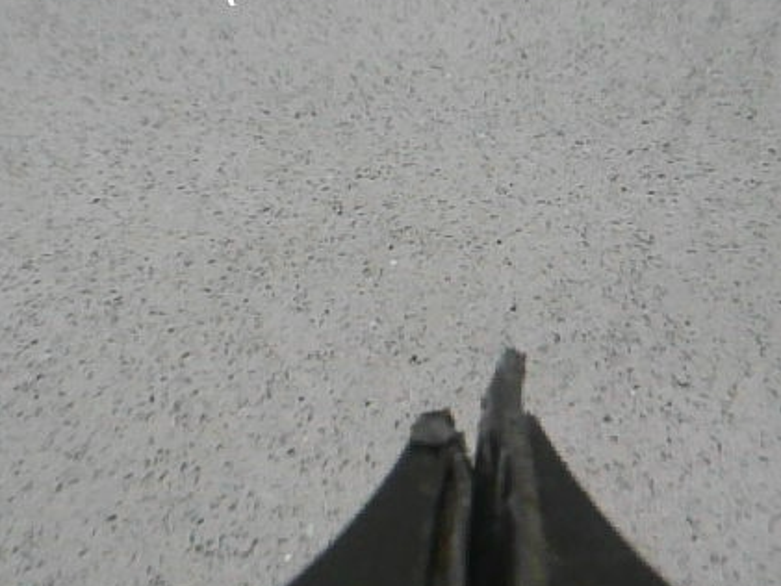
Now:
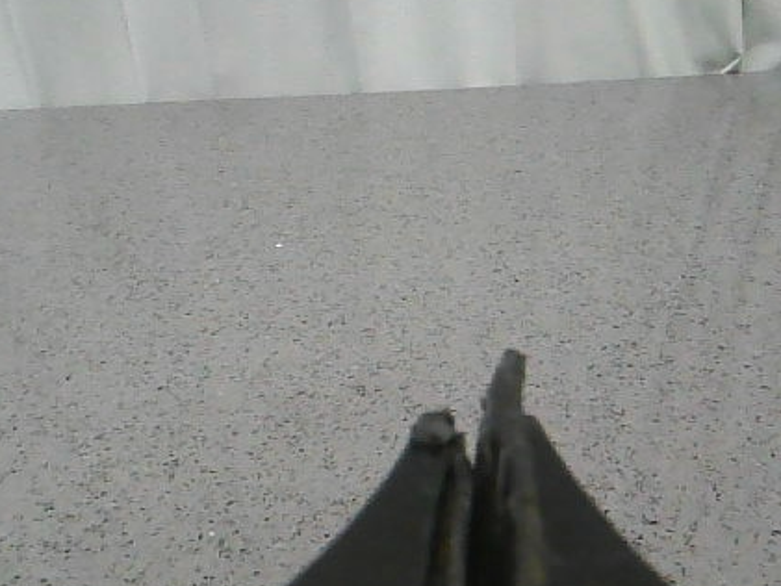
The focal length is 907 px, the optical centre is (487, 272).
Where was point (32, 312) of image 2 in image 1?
out of view
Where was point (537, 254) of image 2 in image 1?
[551, 21]
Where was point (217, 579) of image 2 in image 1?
[178, 452]
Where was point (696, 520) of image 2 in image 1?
[737, 381]
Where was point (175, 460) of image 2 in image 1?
[122, 297]
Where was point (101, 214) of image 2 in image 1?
out of view
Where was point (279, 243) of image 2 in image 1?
[236, 2]
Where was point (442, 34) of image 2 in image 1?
out of view
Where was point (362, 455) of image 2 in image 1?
[344, 292]
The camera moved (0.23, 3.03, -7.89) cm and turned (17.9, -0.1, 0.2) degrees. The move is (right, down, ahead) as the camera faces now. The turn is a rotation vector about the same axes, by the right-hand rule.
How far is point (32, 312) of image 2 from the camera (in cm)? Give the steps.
Same point in image 1: out of view, so can't triangulate
Depth: about 50.2 cm
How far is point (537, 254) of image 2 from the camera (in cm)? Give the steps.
Same point in image 1: (551, 21)
Lens distortion: small
With the camera's turn undone = (551, 21) rotated by (-17.9, 0.1, -0.2) degrees = (550, 310)
Shift in y = 310 - 254 = 56 px
Pixels from centre = 310 - 272 = 38 px
Depth = (focal length * move down - pixels from centre * move ahead) / shift = (907 * 3.03 - 38 * (-7.89)) / 56 = (2748.21 - (-299.82)) / 56 = 3048.03 / 56 = 54.4 cm
